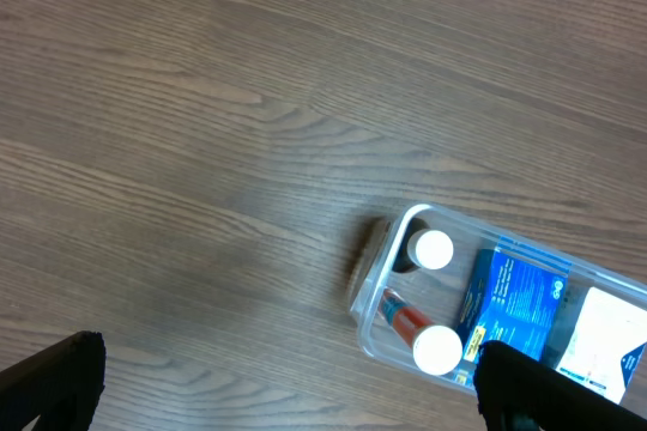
[request] Does the container at pixel (433,287) lie left or right of the jaws?
[reply] Right, I think.
[request] Along the approach vector, what's the offset from the TCP to the container at pixel (433,287)? Round it.
[reply] Roughly 0.27 m.
